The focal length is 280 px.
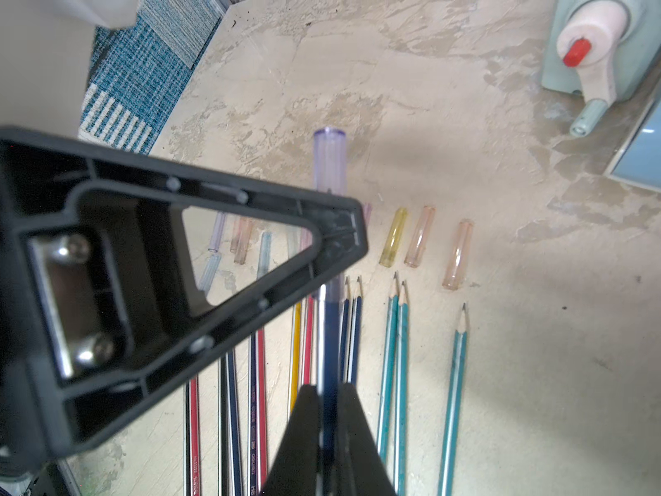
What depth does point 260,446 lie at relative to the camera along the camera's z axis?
0.221 metres

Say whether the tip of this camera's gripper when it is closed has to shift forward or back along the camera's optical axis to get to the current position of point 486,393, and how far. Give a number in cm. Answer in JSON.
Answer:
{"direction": "forward", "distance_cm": 8.1}

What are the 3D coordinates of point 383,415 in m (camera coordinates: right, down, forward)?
(0.036, 0.107, 0.193)

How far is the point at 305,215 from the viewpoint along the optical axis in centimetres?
8.6

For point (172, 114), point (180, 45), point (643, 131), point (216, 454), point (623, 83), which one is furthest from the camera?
point (180, 45)

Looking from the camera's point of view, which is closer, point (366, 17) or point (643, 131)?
point (643, 131)

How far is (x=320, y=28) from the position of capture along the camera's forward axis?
0.387 meters

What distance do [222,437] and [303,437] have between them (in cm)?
22.0

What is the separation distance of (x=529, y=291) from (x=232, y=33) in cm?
59.9

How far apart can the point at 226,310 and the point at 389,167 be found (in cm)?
22.0

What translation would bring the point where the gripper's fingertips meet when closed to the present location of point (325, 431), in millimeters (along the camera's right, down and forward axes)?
(-1, 3, -9)

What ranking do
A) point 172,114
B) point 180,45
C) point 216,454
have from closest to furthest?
point 216,454
point 172,114
point 180,45

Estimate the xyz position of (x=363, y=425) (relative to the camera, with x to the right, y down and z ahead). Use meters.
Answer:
(0.009, 0.045, 0.076)

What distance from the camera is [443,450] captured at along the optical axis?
0.575 ft

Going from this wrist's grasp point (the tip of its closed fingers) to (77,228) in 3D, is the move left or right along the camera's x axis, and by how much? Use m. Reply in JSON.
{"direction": "left", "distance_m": 0.059}

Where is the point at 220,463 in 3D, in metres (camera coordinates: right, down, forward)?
(-0.092, 0.168, 0.233)

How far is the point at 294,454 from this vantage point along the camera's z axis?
6.6 cm

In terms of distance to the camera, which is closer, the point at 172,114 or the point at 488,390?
the point at 488,390

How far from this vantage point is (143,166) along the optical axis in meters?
0.069

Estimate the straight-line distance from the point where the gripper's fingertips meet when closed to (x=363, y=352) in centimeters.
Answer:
12.6

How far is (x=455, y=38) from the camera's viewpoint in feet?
0.908

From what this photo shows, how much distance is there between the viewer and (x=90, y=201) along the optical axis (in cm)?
6.7

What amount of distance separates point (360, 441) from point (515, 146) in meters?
0.232

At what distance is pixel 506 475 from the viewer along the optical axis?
0.160m

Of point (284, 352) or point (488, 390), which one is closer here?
point (488, 390)

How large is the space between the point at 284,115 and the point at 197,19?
1.347ft

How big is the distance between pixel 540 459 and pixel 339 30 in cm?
44.3
